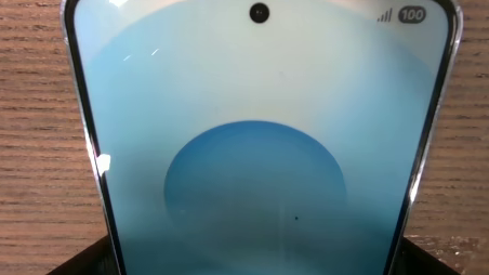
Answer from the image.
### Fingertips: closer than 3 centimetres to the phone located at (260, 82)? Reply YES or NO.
NO

